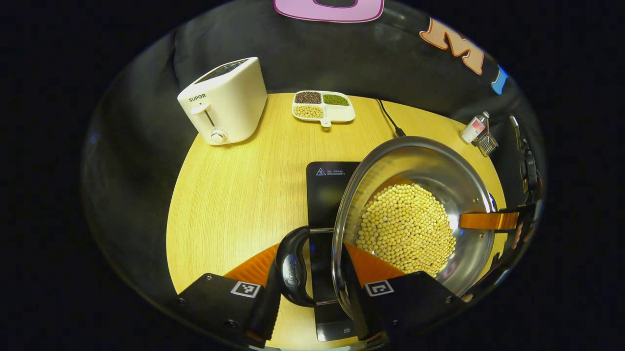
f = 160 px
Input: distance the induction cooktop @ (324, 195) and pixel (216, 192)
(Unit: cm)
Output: 19.7 centimetres
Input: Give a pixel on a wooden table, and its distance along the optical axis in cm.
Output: (229, 195), 24.8 centimetres
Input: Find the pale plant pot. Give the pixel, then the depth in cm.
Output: I can't spot any pale plant pot.
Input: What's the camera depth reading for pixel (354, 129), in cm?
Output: 34.7 centimetres
